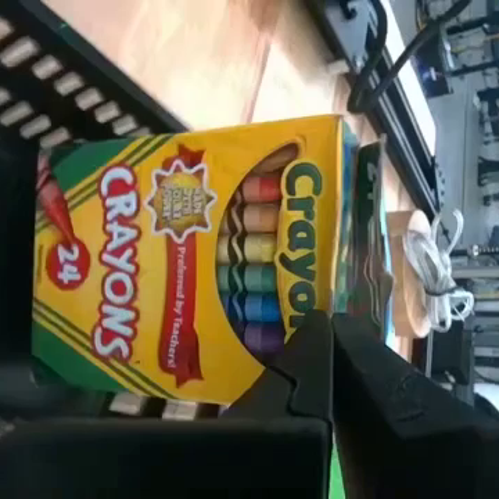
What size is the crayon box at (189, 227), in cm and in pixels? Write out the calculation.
Actual span ≈ 7.7 cm
Endpoints: (182, 399), (193, 133)
Span in the image = sqrt((193 - 182)^2 + (399 - 133)^2) = 266 px
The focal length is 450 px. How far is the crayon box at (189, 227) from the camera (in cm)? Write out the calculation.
Depth = focal length * actual span / span in the image = 450 * 7.7 / 266 = 13.0 cm
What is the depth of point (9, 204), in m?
0.152
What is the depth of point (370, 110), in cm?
44.0
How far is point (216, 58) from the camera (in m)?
0.253
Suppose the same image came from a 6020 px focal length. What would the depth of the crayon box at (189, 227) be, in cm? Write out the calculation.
Depth = focal length * actual span / span in the image = 6020 * 7.7 / 266 = 174.3 cm
